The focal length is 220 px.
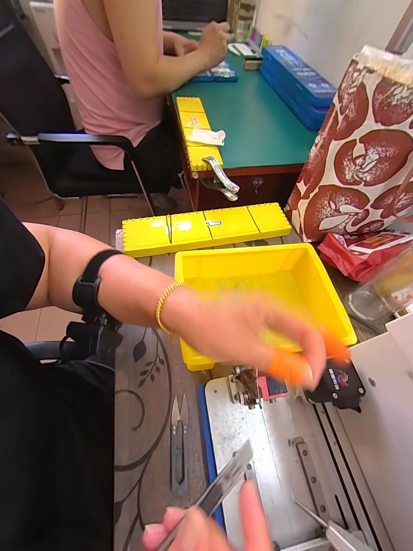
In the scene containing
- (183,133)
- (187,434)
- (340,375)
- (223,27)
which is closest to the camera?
(340,375)

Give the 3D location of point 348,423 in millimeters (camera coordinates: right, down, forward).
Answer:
(175, 182, 275)

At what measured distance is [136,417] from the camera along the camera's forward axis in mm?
306

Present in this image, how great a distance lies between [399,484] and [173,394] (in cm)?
26.7

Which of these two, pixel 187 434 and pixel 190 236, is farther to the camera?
pixel 190 236

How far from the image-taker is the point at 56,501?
0.637ft

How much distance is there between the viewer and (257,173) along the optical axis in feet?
1.777

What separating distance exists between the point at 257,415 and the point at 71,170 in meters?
1.050

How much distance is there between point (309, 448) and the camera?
0.928ft

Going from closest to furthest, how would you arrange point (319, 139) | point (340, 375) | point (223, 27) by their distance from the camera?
point (340, 375)
point (319, 139)
point (223, 27)

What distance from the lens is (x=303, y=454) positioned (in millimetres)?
276

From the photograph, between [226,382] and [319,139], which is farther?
[319,139]

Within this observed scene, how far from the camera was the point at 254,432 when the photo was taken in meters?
0.287

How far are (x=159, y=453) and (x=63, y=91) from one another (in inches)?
66.91

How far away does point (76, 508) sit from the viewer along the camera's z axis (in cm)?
21.0

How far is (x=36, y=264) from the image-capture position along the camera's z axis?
0.237 metres

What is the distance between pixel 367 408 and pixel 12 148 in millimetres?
2546

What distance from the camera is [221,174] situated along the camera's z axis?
46.9 centimetres

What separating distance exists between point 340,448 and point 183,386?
215 mm

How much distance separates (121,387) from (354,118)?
528mm

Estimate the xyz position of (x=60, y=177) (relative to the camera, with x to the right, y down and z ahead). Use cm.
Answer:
(-59.7, -40.1, 90.4)

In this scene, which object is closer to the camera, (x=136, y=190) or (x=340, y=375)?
(x=340, y=375)

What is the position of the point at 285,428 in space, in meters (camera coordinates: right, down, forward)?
(0.104, 0.200, 0.292)
